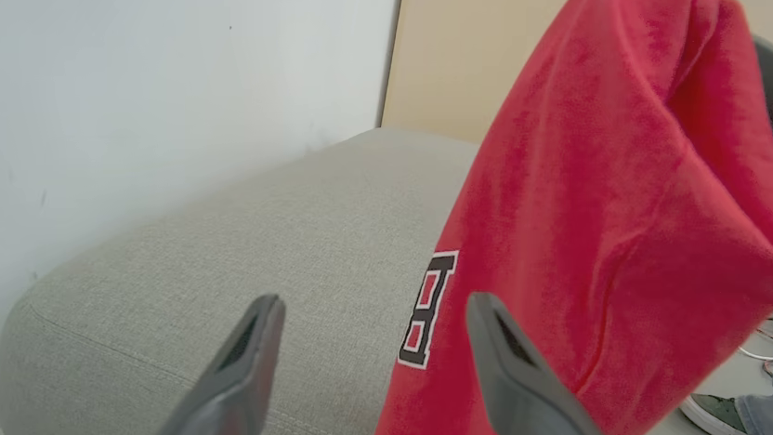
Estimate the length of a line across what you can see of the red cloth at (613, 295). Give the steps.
Physical size ≈ 10.8 cm
Edges: (457, 201), (722, 360)
Apparent size = √((722 − 457)² + (360 − 201)²) = 309 px
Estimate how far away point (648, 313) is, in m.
0.127
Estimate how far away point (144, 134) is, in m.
0.654
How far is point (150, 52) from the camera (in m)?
0.619
